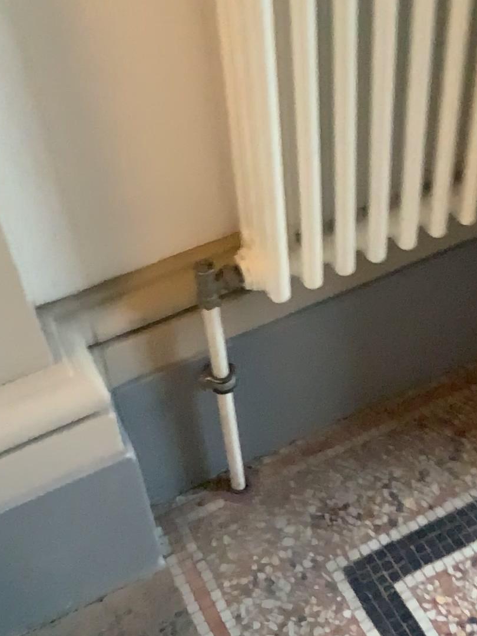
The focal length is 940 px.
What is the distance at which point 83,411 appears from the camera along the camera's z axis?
111 cm

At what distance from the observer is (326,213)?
1.10m

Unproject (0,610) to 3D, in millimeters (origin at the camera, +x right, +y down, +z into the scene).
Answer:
(-319, 390, 1302)

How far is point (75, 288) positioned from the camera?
1.16 metres

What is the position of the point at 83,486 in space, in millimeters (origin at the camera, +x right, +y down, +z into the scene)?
(-191, 209, 1190)

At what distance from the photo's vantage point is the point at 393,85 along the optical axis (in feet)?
3.35

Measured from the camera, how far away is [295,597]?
4.39 ft

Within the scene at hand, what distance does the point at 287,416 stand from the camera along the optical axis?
1467 mm

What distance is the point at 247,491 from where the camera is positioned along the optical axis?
146 centimetres

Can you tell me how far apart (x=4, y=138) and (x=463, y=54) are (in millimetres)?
513

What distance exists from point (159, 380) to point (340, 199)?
0.37 m

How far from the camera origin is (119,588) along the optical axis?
1.36 meters

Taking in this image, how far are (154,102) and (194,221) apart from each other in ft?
0.63

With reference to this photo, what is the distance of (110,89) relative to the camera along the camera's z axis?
3.29ft

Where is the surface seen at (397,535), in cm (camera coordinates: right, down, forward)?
(23, 32, 139)
